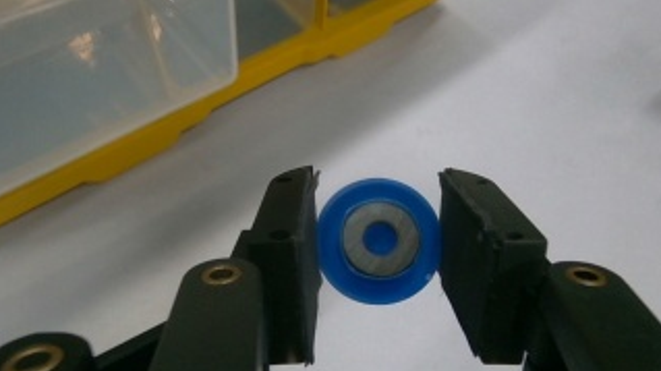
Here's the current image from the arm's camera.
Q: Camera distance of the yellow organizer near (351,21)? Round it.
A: 33 centimetres
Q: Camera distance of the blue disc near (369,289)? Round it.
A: 10 centimetres
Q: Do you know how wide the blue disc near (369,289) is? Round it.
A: 3 centimetres
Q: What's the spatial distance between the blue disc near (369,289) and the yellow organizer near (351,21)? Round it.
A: 29 centimetres
